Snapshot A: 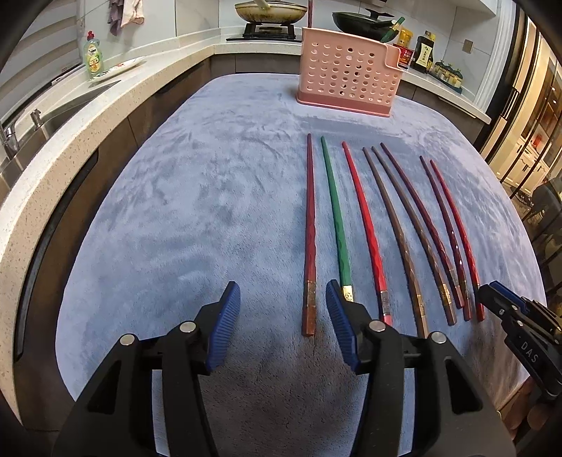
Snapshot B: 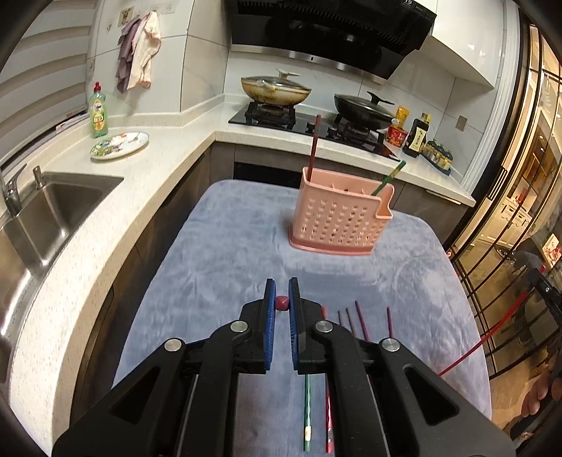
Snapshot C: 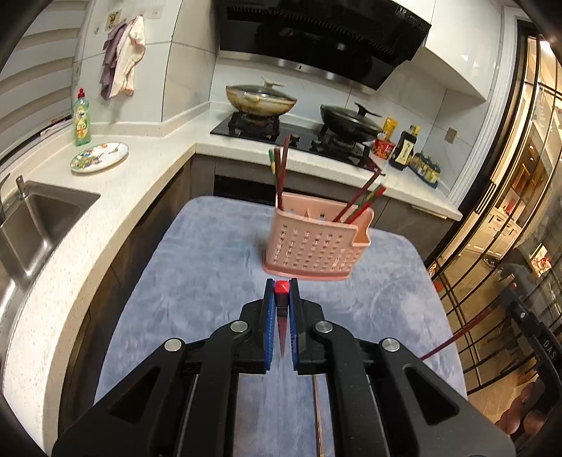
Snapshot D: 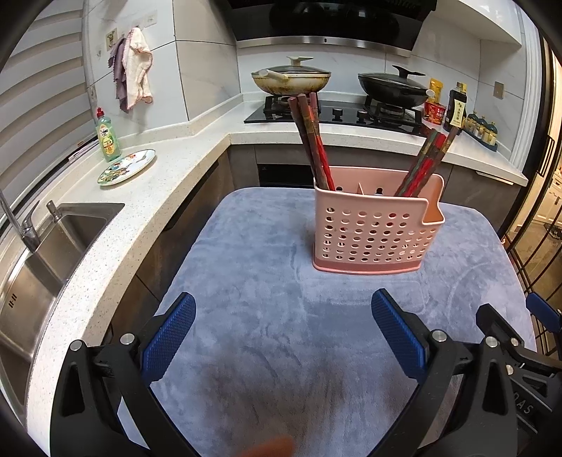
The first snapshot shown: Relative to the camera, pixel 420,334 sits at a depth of 128 mm.
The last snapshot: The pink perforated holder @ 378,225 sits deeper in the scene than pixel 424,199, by 37 mm.
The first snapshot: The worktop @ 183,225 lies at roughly 176 mm from the camera.
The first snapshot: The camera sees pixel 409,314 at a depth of 140 mm.
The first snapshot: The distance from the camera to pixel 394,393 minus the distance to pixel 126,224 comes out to -131 mm.
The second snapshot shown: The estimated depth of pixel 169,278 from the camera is 319 mm.
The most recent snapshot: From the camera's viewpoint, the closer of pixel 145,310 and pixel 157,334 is pixel 157,334.
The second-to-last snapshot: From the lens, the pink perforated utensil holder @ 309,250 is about 369 mm away.
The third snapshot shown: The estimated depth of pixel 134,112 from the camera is 567 mm.
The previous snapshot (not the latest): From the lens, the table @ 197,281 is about 357 mm away.
